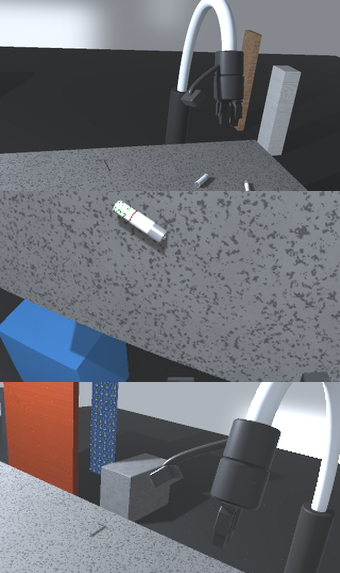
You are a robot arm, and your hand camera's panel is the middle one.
the battery near (140,220) camera range ... 237 millimeters
the point at (259,332) camera range ... 266 millimeters
the point at (291,361) camera range ... 272 millimeters
the point at (222,301) camera range ... 264 millimeters
the point at (263,358) camera range ... 283 millimeters
the point at (21,285) camera range ... 382 millimeters
